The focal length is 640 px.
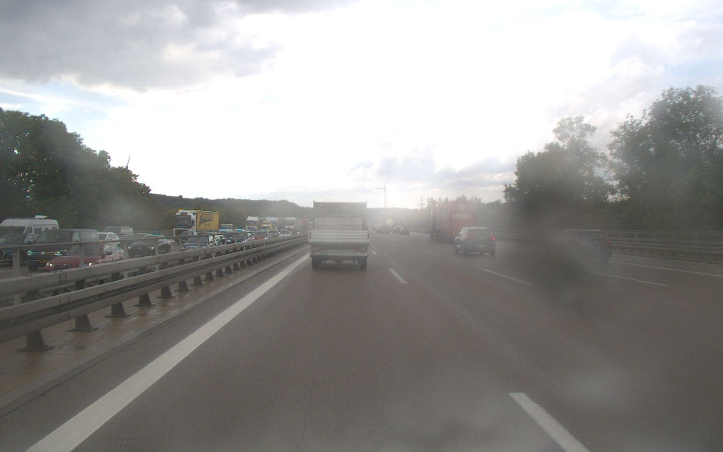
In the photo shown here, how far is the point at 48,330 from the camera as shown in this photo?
6.92m

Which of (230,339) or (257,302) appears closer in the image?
(230,339)

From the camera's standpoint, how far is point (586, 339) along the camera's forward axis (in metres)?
8.96

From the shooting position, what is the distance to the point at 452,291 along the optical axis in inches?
604

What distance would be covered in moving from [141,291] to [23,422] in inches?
205

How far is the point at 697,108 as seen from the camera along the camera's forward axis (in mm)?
78956

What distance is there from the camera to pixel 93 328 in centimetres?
866

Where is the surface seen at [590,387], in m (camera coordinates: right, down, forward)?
(2.23, 1.50, 6.22)

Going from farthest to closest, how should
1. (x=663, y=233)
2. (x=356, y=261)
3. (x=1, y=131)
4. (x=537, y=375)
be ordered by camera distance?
(x=1, y=131) > (x=663, y=233) > (x=356, y=261) > (x=537, y=375)

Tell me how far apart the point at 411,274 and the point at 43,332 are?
14.2 meters

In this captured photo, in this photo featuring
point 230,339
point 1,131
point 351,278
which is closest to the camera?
point 230,339

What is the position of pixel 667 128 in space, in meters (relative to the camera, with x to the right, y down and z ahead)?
(37.34, -11.34, 77.82)

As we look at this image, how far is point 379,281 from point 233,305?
6.51m

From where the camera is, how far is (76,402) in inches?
218

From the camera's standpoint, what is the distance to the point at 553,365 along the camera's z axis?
7.19m

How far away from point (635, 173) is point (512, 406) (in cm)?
7264

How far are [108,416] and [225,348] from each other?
291 cm

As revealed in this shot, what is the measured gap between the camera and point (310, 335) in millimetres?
8988

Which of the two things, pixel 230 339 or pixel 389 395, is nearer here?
pixel 389 395

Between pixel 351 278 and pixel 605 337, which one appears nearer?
pixel 605 337

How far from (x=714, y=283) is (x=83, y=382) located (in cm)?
1745

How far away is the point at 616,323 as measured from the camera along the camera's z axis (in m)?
10.3

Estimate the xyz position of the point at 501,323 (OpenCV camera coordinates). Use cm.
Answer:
(222, 148, 1014)
